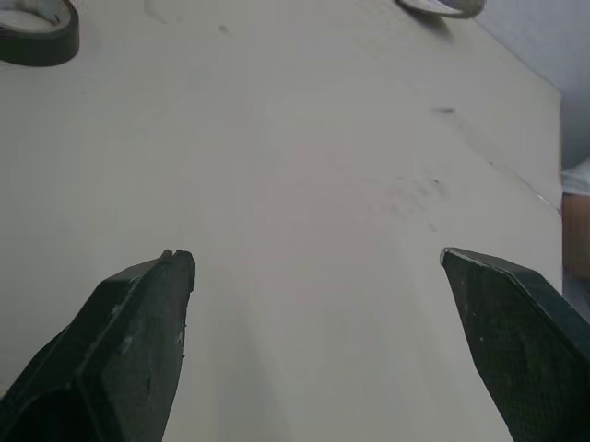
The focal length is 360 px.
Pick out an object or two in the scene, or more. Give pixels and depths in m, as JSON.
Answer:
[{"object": "tape roll", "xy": [36, 18], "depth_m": 0.191}]

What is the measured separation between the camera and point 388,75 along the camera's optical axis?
34.5cm

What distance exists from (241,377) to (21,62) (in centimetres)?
18.1

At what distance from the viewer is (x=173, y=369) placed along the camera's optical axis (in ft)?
0.264

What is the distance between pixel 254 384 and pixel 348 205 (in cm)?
12.1

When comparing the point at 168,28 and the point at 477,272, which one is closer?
the point at 477,272

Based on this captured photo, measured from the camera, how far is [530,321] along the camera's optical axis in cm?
6.4

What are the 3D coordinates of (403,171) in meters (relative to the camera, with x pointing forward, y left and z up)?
(0.268, -0.082, 0.034)

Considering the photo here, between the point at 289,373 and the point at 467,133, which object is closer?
the point at 289,373

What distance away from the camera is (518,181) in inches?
13.51

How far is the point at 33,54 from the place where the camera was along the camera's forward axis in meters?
0.178

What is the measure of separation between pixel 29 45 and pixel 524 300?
224mm

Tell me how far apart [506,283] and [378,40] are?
0.372 metres

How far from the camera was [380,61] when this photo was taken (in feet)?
1.160

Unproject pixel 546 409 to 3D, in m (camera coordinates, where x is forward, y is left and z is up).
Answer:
(0.061, -0.043, -0.033)

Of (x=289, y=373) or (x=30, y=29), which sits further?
(x=30, y=29)

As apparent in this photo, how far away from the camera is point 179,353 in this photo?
0.282ft

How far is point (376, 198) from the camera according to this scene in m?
0.238
